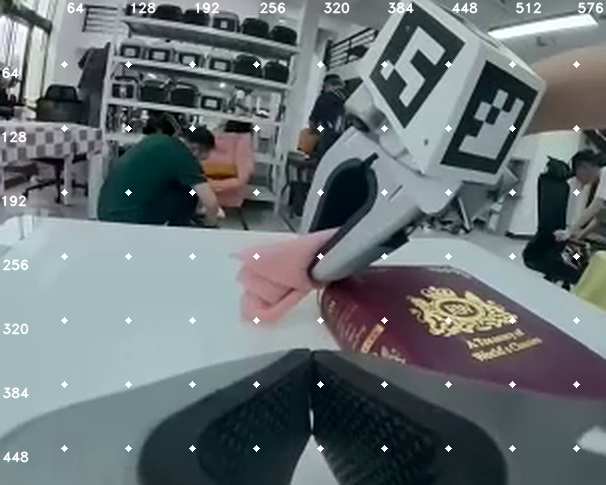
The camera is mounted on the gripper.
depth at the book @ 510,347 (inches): 7.4
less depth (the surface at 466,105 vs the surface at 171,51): surface at 466,105
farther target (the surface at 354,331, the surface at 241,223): surface at 241,223
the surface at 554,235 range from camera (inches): 75.8
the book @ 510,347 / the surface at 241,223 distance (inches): 110.1
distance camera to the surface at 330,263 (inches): 8.6
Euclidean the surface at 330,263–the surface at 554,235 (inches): 100.6
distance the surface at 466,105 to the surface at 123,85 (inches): 138.2
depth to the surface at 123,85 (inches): 102.6
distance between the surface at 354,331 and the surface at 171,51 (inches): 136.9
